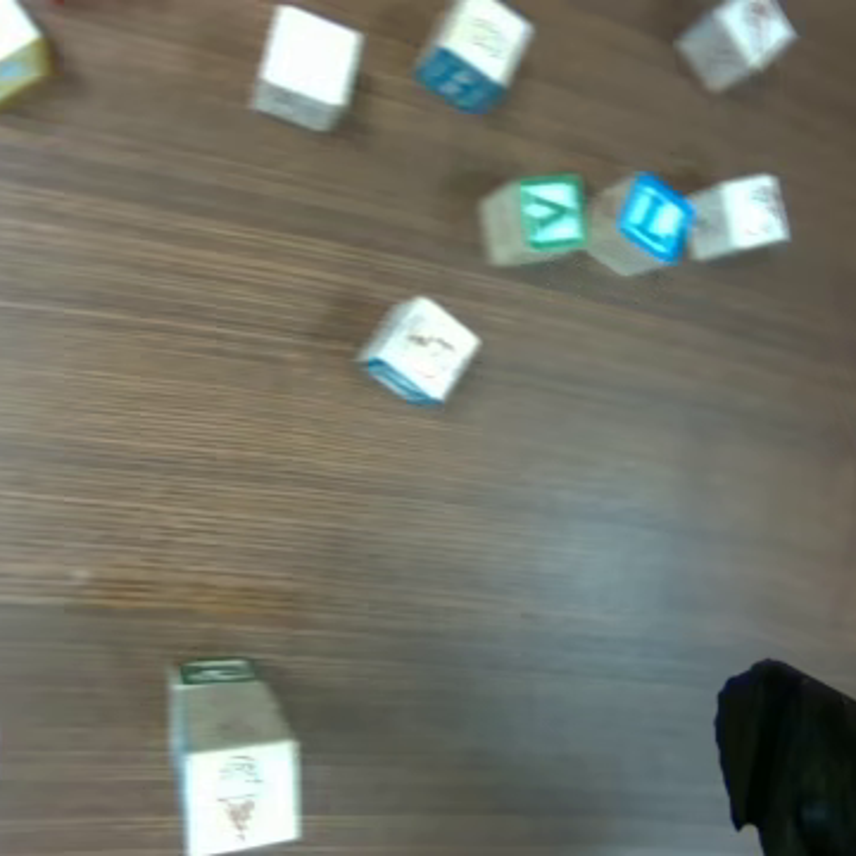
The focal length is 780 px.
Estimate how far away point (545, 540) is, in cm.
34.5
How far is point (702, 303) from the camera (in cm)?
37.2
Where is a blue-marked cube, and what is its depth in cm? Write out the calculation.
Location: (640, 212)
Endpoints: (598, 200), (681, 255)
Size in the image = √((681 - 598)² + (255 - 200)²) = 100 px
Real size ≈ 4.3 cm
Depth = focal length · real size / size in the image = 780 · 4.3 / 100 = 33.5 cm
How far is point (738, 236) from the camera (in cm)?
34.5
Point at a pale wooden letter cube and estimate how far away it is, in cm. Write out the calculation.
Location: (307, 72)
Endpoints: (265, 58), (352, 81)
Size in the image = √((352 - 265)² + (81 - 58)²) = 90 px
Real size ≈ 3.3 cm
Depth = focal length · real size / size in the image = 780 · 3.3 / 90 = 28.6 cm
